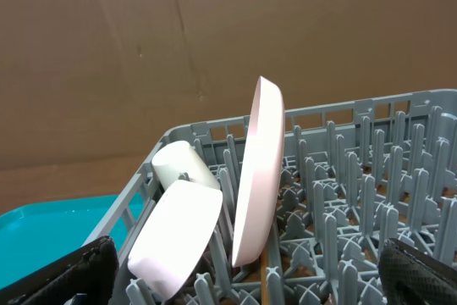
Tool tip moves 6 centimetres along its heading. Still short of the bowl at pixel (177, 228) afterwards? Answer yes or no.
yes

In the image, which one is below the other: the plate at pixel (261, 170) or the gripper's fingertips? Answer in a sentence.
In the image, the gripper's fingertips are below the plate at pixel (261, 170).

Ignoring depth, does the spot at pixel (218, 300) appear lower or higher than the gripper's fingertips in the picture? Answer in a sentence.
The spot at pixel (218, 300) is lower in the picture.

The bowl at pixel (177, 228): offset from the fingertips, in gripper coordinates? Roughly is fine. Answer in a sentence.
The gripper should go 6 centimetres to the left, 9 centimetres down and 12 centimetres forward.

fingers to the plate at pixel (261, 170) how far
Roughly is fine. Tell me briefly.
11 centimetres.

